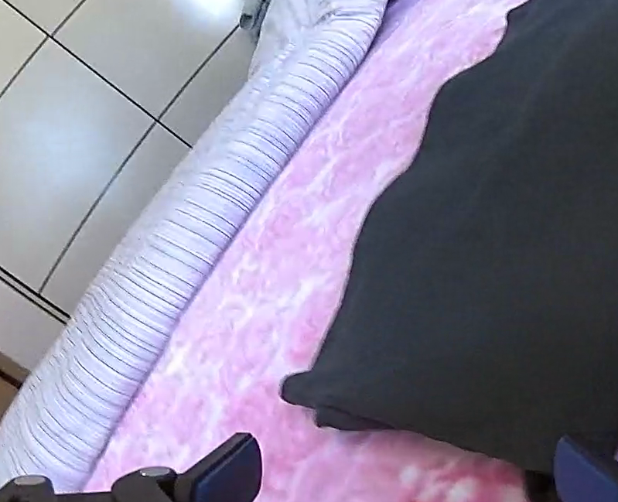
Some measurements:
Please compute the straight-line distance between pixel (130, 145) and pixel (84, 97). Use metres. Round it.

Approx. 0.28 metres

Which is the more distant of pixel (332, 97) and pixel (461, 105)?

Pixel (332, 97)

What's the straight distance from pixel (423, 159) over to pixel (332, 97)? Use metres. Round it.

Approx. 0.54 metres

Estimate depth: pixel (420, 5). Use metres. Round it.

Approx. 1.09 metres

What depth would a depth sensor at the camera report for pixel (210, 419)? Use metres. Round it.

Approx. 0.62 metres

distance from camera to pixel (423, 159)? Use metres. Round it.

Approx. 0.56 metres

